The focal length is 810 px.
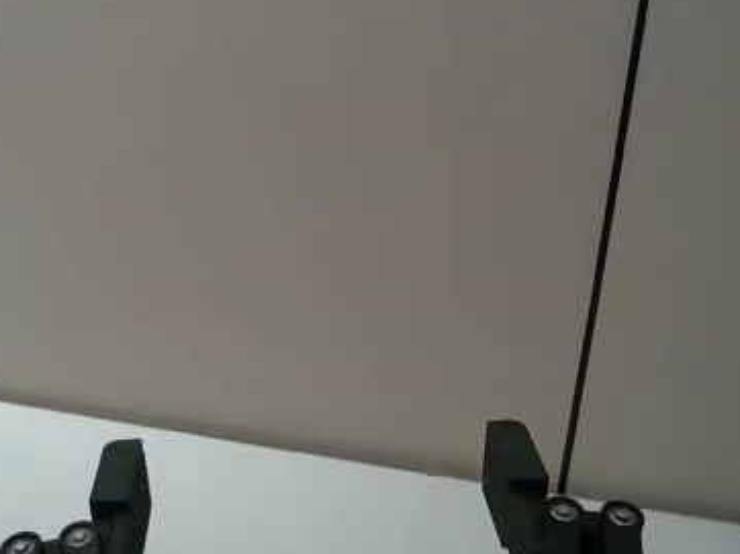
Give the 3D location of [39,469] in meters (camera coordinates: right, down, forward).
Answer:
(-0.187, 0.109, 0.445)

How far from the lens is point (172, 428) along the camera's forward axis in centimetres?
49.7

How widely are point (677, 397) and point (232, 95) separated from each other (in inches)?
10.53

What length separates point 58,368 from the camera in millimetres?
499

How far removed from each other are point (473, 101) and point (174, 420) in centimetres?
26.8

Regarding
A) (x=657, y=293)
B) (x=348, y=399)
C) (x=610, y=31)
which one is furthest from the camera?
(x=348, y=399)

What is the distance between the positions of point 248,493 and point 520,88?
0.832 feet

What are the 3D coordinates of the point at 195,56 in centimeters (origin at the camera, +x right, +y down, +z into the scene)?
(-8.7, -11.0, 39.2)

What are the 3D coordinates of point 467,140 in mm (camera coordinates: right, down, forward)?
(45, -64, 381)

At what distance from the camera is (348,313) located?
1.425ft

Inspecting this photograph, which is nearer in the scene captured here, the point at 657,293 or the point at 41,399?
the point at 657,293

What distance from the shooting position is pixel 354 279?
0.42 m

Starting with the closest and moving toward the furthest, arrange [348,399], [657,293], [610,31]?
[610,31] → [657,293] → [348,399]

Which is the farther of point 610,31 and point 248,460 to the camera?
point 248,460

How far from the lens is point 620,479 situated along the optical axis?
44.2cm

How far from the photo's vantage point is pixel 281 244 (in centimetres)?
42.6

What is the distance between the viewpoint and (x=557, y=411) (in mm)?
432

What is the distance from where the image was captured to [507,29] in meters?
0.36

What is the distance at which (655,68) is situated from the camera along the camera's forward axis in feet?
1.15

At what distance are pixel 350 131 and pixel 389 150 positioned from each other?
21 mm

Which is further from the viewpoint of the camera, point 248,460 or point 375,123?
point 248,460

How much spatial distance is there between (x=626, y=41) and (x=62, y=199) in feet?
1.00

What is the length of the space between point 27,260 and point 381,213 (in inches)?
8.73
